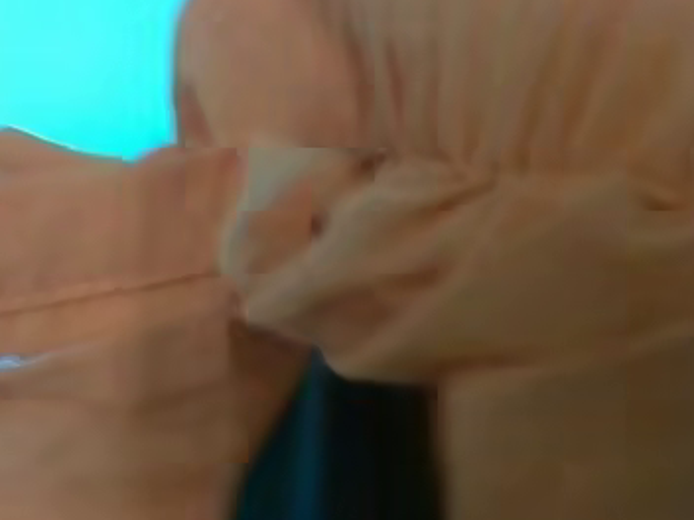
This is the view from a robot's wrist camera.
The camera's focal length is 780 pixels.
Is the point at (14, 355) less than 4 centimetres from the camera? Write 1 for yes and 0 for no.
0
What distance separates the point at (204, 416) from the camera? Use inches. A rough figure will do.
4 inches
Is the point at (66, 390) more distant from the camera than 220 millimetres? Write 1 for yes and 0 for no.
0
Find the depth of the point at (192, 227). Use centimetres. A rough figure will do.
10 centimetres
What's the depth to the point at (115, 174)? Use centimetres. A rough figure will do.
10 centimetres
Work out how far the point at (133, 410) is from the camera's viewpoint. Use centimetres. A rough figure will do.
9 centimetres
